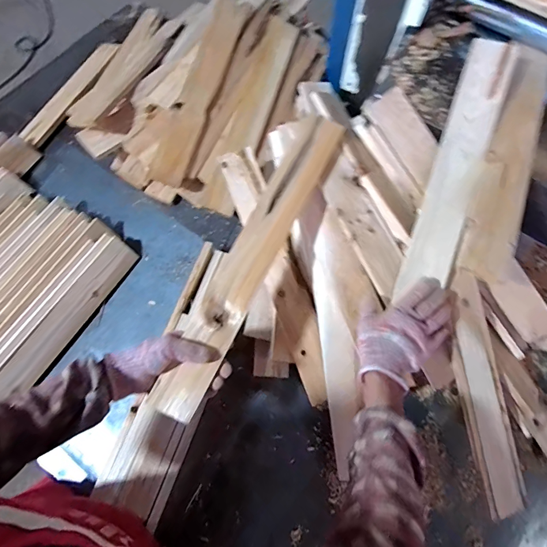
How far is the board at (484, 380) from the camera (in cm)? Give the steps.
Opposite edges: (454, 277), (510, 515)
True size ~ 39.2 cm
Size in the image = sqrt((510 - 454)**2 + (515 - 277)**2) = 244 px
Focal length ~ 370 px
Depth = focal length * true size / size in the image = 370 * 39.2 / 244 = 59.4 cm
